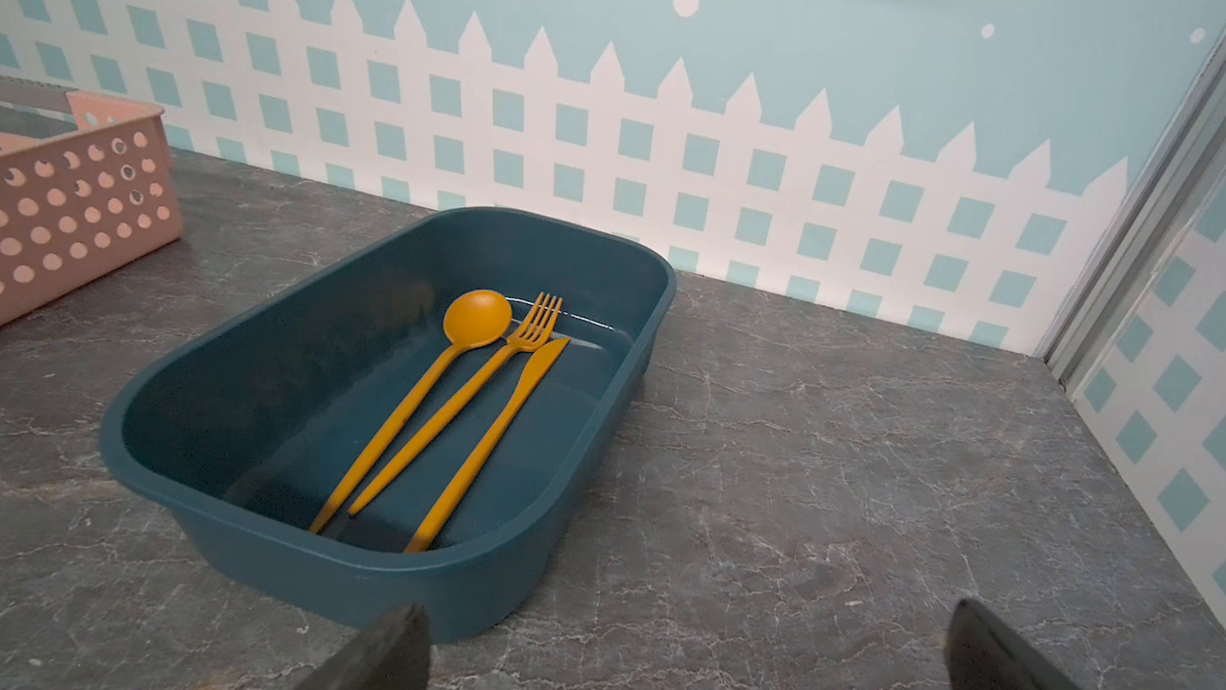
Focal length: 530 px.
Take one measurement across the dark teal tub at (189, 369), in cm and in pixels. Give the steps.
Real size ≈ 23.0 cm
Edges: (274, 596), (468, 209)
Size in the image = √((468 − 274)² + (596 − 209)²) = 433 px
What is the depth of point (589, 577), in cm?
22.9
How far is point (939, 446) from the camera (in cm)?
34.7
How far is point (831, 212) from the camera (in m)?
0.48
